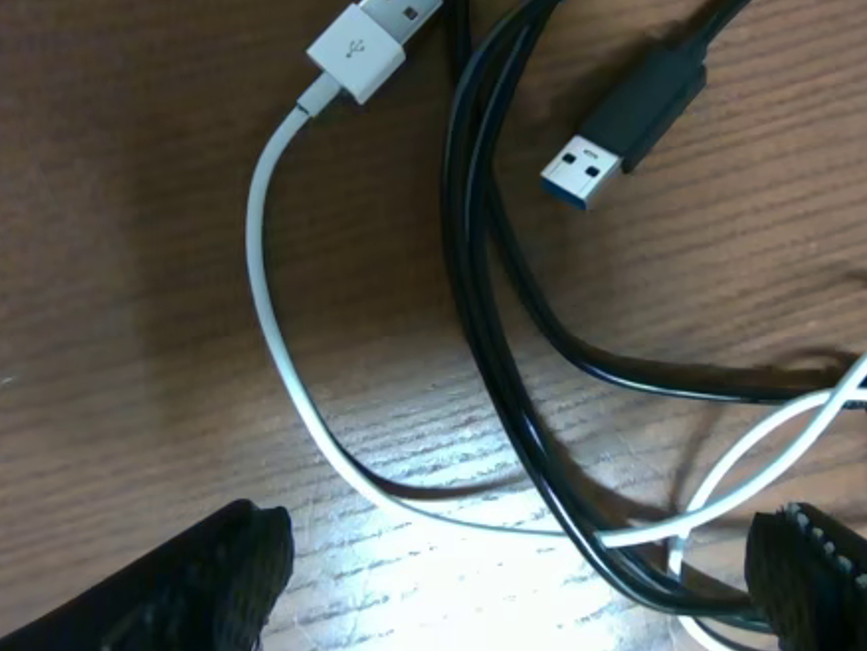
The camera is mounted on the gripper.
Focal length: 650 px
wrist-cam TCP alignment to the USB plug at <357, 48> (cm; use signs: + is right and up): (-3, 6)
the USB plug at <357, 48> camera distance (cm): 12
